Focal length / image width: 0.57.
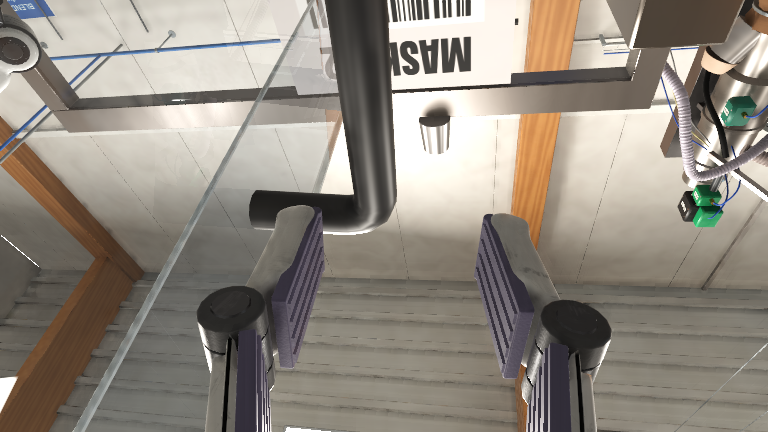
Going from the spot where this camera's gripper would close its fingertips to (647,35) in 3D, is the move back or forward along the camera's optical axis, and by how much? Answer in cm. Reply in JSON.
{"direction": "forward", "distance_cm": 45.4}

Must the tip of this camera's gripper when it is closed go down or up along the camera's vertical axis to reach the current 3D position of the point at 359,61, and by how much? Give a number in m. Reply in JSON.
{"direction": "up", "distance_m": 0.060}

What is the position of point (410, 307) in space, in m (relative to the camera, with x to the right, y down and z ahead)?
(0.372, 1.285, 6.288)

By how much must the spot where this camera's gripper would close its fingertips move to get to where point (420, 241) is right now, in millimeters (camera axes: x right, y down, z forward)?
(476, 321, 5761)

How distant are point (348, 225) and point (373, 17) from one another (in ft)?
0.29

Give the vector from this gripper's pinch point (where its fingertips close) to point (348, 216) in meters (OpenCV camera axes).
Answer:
(-0.020, -0.015, 0.052)

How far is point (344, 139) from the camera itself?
187.72 inches

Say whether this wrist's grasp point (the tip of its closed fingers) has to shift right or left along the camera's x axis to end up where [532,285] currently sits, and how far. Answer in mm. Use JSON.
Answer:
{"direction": "right", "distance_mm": 31}

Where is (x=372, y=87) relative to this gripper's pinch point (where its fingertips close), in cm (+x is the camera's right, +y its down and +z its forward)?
(-0.9, -5.5, 0.3)

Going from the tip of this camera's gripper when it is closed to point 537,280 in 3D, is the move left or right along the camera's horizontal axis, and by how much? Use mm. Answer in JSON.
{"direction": "right", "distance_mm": 33}

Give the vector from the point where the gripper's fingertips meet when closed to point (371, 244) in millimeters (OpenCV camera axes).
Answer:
(-175, 372, 5948)

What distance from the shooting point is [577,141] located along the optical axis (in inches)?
173.39

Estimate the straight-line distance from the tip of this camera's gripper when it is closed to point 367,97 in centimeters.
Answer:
5.3

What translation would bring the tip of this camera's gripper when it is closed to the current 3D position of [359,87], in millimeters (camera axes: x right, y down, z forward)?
(-13, -54, 2)

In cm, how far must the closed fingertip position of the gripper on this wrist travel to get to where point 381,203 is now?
4.6

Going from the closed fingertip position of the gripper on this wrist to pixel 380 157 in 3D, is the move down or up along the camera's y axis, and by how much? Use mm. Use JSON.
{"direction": "up", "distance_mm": 36}

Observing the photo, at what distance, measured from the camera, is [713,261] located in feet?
17.88

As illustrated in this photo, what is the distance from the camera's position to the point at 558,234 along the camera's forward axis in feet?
17.87
